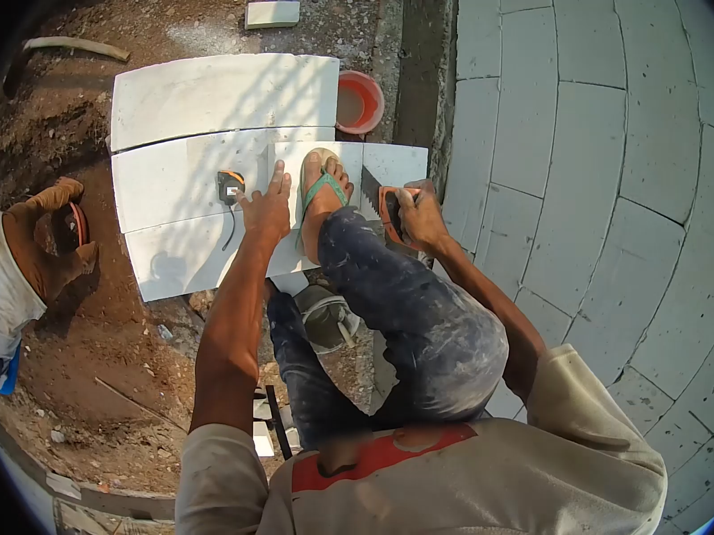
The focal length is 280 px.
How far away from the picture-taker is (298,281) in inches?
44.38

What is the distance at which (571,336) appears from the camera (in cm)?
54.6

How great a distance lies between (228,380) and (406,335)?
0.19m

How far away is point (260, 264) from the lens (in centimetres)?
37.1

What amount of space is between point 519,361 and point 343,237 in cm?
33.0

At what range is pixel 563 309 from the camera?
0.57 metres

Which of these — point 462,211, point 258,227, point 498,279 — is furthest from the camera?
point 462,211

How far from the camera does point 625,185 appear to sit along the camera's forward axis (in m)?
0.36

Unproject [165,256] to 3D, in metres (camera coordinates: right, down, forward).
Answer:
(-0.484, -0.026, 0.569)

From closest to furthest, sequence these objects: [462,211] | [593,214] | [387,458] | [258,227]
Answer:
[387,458] → [258,227] → [593,214] → [462,211]

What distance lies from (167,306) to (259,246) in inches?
36.76

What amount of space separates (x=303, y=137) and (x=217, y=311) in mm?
502

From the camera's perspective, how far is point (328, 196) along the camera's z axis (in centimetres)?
56.3

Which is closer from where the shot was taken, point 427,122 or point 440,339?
point 440,339

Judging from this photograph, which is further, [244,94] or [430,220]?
[244,94]

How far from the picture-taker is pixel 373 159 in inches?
24.93

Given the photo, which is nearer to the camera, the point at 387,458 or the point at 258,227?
the point at 387,458

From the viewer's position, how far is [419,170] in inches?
27.61

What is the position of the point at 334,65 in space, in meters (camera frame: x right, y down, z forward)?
(-0.069, -0.517, 0.567)

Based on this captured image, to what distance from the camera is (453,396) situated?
0.22 m

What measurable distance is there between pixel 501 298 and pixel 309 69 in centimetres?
65.9

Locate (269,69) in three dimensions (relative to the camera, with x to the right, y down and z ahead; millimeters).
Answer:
(-220, -471, 507)

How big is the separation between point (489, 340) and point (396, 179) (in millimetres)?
550
